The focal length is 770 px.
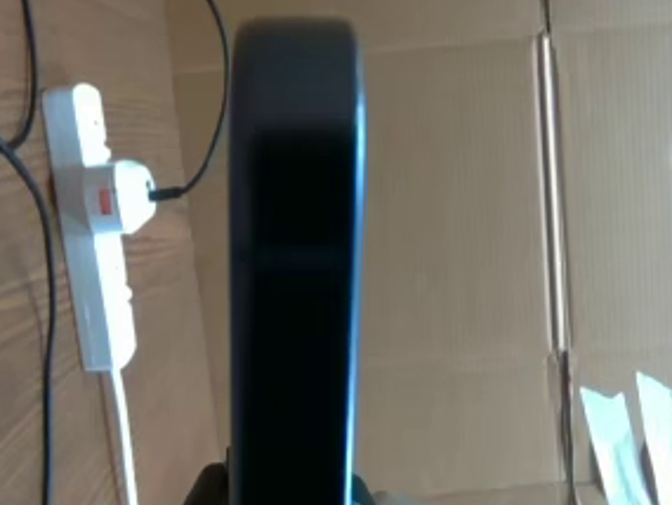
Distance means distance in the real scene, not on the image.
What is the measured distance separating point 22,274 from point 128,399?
208mm

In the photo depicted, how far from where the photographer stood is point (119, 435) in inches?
23.45

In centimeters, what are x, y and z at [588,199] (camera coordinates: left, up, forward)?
(-30.1, 6.4, 93.7)

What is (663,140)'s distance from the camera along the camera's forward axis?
922 millimetres

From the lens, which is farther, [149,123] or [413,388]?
[413,388]

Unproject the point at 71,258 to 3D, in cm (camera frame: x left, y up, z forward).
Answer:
(18.7, -0.4, 53.0)

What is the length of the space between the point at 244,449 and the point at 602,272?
94.9cm

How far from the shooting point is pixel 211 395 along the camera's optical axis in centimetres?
95.0

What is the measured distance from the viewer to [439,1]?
901 mm

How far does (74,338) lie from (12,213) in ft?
0.382

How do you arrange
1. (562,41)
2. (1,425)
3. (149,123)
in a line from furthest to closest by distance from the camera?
(562,41) → (149,123) → (1,425)

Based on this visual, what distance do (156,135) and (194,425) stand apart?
0.325 metres

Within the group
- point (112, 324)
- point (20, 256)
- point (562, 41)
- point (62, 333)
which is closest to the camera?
point (20, 256)

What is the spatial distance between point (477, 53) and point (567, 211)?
219mm

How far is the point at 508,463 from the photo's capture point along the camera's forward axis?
100.0 cm

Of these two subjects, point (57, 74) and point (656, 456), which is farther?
point (656, 456)

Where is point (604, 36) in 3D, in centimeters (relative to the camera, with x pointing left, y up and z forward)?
(-31.2, 25.2, 90.3)

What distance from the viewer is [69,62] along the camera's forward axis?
57.5 cm

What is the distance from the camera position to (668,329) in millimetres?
963

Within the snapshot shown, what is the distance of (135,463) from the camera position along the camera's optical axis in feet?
2.098

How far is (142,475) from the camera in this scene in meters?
0.659

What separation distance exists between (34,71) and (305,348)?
1.649ft

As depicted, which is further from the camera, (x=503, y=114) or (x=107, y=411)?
(x=503, y=114)
